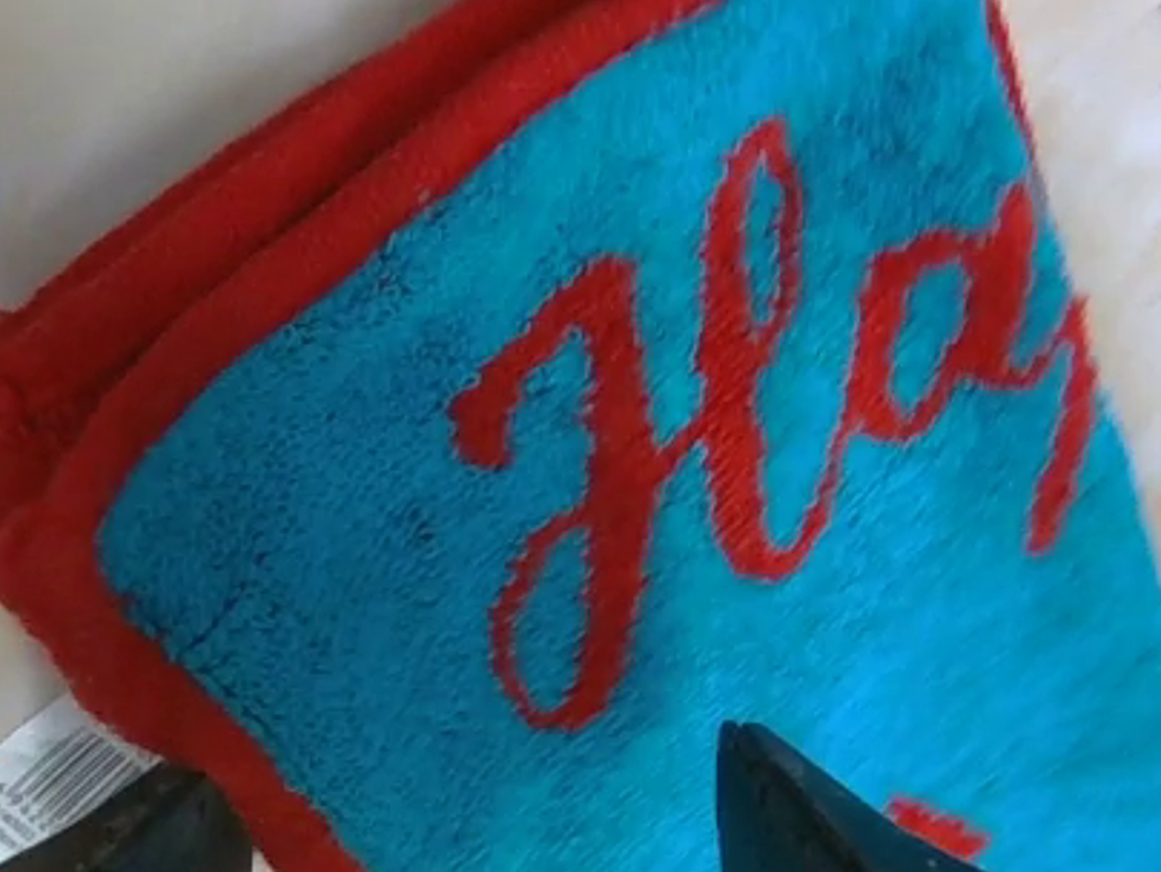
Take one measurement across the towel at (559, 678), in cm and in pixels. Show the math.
True span ≈ 12.6 cm
Opposite edges: (270, 859), (1087, 348)
Span in pixels = √((1087 - 270)² + (859 - 348)²) = 964 px
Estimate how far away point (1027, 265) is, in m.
0.16
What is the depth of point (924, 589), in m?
0.17
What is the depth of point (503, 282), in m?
0.13
